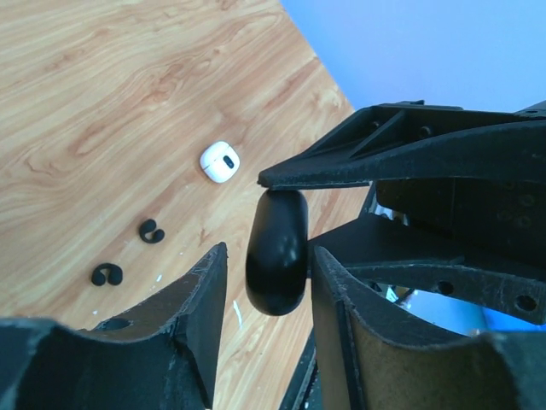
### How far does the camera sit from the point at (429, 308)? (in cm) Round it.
75 centimeters.

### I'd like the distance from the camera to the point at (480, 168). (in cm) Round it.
14 centimeters.

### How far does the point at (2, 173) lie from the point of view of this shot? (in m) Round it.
0.31 meters.

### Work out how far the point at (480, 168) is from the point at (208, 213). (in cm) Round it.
35 centimeters.

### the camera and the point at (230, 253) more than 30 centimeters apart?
Yes.

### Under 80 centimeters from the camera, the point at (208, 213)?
Yes.

